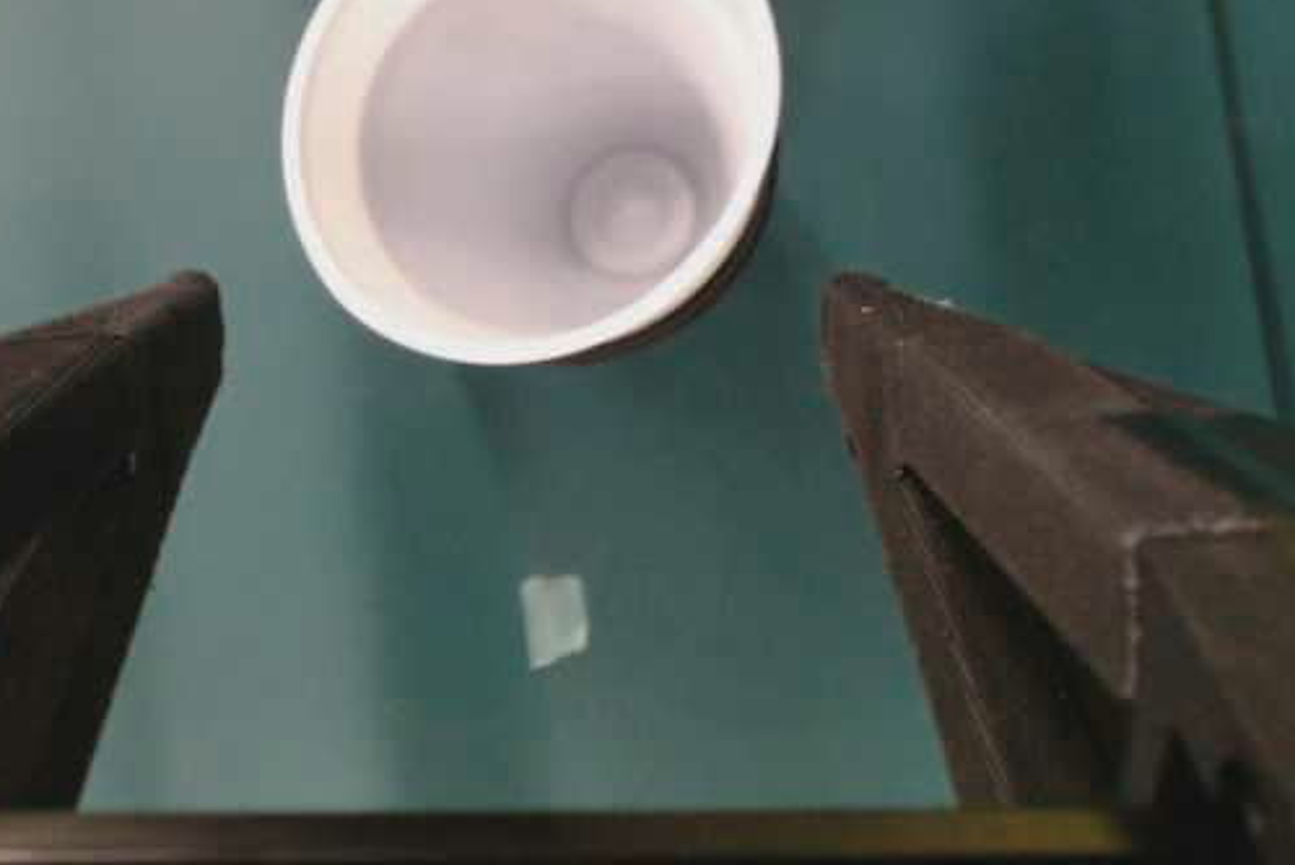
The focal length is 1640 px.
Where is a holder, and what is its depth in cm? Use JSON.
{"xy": [712, 276], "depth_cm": 24.7}
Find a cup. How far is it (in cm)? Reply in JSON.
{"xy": [538, 146], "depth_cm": 30.2}
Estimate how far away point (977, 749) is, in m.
0.101
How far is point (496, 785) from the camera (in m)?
0.320
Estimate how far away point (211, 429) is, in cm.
32.4
